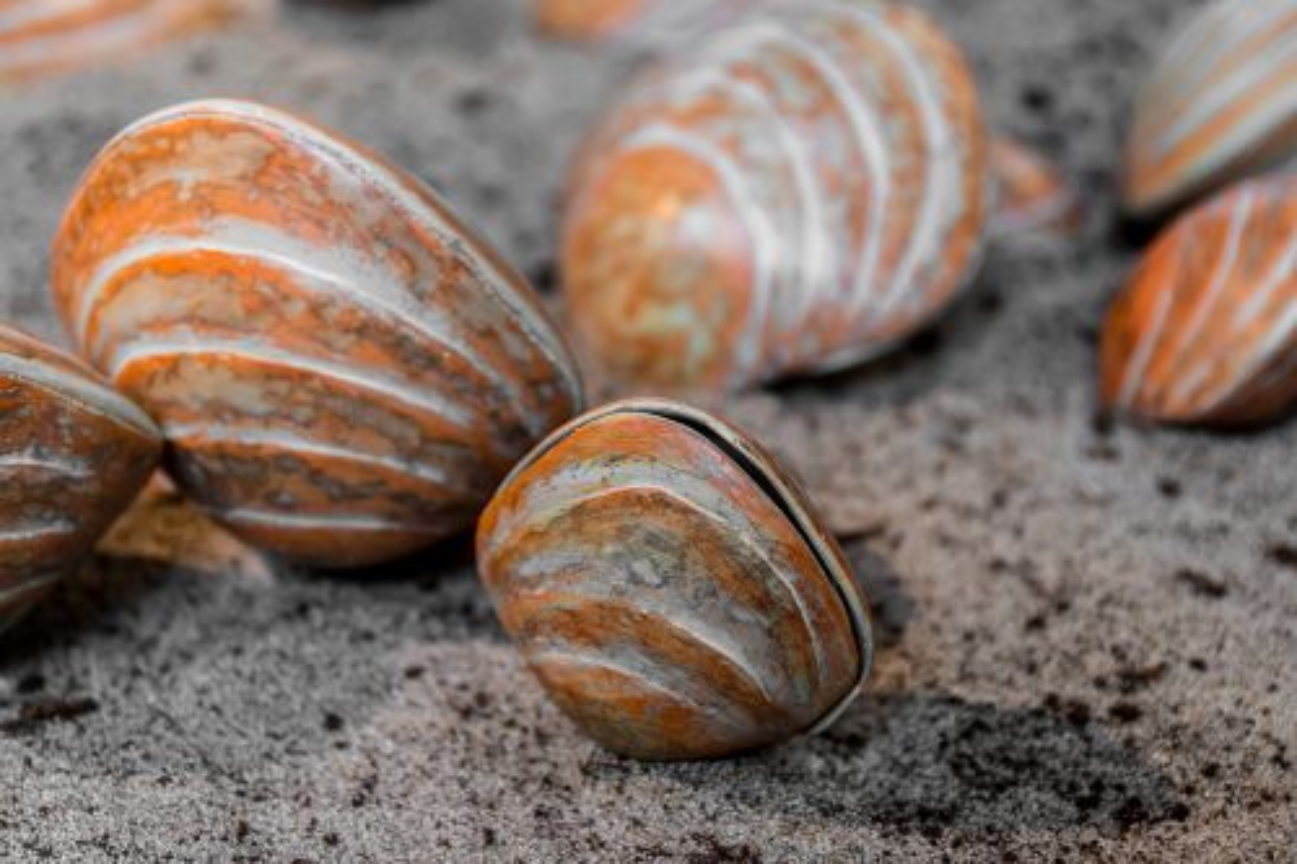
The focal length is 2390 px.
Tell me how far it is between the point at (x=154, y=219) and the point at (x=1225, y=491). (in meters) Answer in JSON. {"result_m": 0.115}
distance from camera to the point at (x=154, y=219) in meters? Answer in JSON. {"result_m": 0.224}
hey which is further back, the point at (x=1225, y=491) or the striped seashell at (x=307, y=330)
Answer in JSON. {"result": "point at (x=1225, y=491)"}
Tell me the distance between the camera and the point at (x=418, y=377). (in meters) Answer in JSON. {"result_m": 0.225}
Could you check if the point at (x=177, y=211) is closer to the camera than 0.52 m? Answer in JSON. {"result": true}
